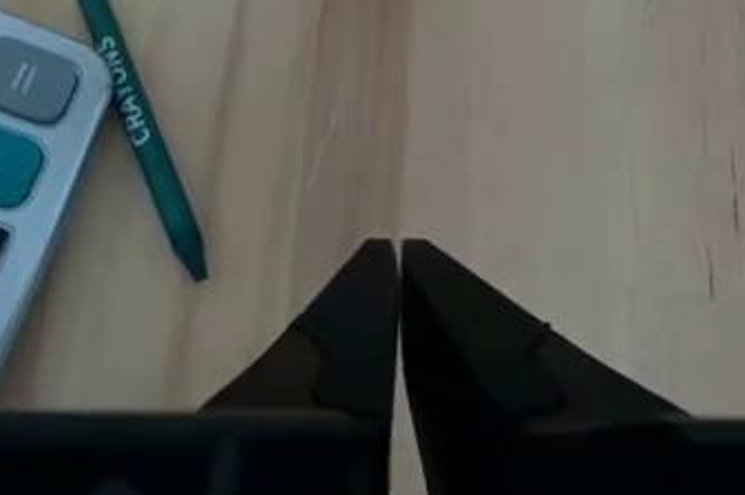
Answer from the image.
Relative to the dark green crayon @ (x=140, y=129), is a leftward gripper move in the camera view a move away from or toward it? toward
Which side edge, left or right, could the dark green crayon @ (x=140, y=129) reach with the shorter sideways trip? left
